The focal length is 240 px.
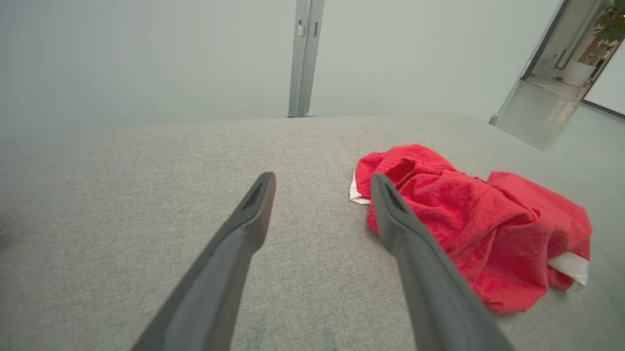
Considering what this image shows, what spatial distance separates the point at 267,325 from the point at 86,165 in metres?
0.270

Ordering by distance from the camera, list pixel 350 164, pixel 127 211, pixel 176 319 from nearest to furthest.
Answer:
pixel 176 319 → pixel 127 211 → pixel 350 164

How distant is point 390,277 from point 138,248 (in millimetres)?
208

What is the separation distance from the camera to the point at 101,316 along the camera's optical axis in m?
0.148

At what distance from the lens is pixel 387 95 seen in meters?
0.855

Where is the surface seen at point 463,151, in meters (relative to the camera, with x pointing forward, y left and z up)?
(0.414, -0.264, 0.029)

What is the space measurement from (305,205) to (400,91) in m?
0.765

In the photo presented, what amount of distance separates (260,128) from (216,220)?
20.6 centimetres

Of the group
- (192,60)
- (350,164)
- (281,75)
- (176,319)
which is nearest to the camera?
(176,319)

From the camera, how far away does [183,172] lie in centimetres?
26.8

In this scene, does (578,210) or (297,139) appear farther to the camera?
(297,139)

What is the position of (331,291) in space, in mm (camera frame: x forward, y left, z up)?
(185, -15, -96)

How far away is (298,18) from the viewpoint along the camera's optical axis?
0.611 m

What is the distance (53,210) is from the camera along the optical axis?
20.5 cm

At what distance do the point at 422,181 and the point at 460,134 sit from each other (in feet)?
1.169

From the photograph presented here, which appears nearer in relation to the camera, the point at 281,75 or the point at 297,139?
the point at 297,139

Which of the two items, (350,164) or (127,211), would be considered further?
(350,164)

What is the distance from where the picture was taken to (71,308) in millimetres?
148

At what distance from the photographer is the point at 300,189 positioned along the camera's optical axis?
26.8cm

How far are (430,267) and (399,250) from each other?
0.013 meters

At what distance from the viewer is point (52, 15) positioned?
43.9 cm

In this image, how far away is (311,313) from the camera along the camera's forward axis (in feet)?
0.561

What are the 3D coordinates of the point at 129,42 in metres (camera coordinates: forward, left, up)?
(0.515, 0.406, 0.281)
